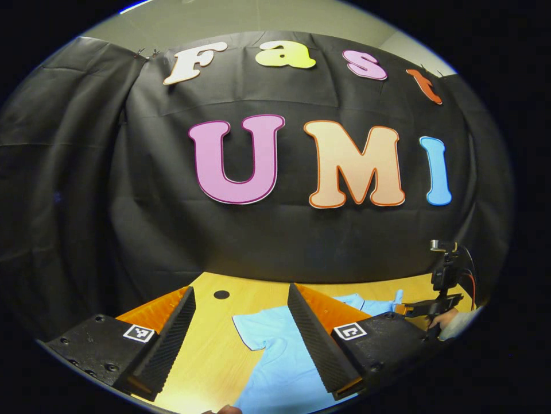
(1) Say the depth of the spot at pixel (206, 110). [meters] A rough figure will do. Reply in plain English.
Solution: The spot at pixel (206, 110) appears at a camera distance of 0.52 meters.
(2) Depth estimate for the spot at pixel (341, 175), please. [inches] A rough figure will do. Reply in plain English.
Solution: From the lens, the spot at pixel (341, 175) is about 20 inches away.
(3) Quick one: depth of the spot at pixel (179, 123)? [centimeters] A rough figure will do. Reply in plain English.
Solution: Measured from the camera, the spot at pixel (179, 123) is 52 centimeters away.
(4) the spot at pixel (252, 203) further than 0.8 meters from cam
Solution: no
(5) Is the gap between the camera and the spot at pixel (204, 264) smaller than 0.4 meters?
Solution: no
